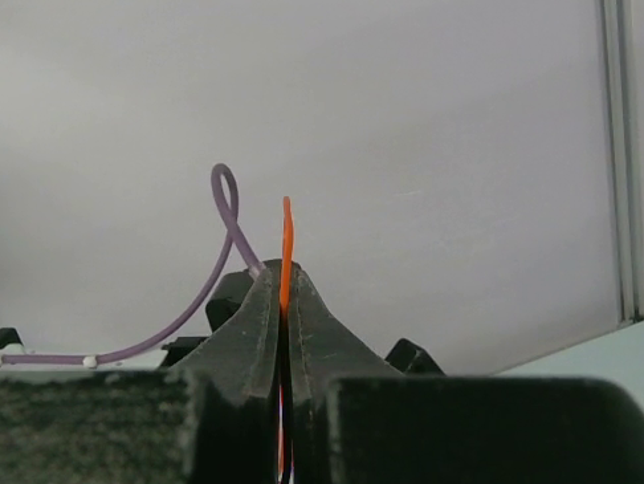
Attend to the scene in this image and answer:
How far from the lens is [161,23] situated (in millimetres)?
620

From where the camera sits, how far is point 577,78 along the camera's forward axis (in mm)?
751

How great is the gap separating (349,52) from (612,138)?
42.1cm

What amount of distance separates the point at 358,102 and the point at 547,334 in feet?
1.730

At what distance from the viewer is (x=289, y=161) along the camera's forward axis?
28.28 inches

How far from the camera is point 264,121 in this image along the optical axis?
2.267ft

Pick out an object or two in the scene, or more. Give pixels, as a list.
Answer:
- cable [285, 238]

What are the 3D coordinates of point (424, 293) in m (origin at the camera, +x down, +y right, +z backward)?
(0.081, 0.162, -0.840)

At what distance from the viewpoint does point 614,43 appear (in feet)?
2.385

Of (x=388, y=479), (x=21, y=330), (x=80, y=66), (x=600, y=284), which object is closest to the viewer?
(x=388, y=479)

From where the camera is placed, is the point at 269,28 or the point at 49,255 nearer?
the point at 269,28

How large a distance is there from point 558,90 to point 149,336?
70.2cm

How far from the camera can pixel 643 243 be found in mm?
842

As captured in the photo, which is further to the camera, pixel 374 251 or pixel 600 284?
pixel 600 284

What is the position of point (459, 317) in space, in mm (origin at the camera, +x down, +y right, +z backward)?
(123, 223, -870)

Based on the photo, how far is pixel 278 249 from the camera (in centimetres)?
76.5

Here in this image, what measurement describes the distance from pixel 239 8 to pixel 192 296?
405mm

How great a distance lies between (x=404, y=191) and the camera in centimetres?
77.0
